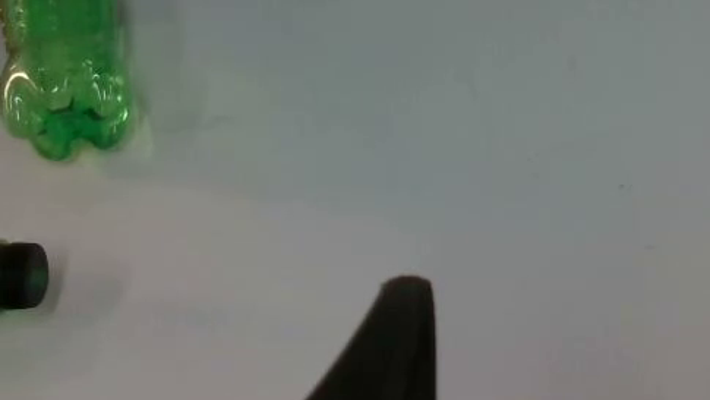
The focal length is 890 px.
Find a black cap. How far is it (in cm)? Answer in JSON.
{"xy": [24, 261], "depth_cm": 39.8}
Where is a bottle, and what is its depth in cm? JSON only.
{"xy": [66, 93], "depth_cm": 44.8}
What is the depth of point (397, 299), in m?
0.11
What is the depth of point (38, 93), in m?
0.45
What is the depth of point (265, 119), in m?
0.49
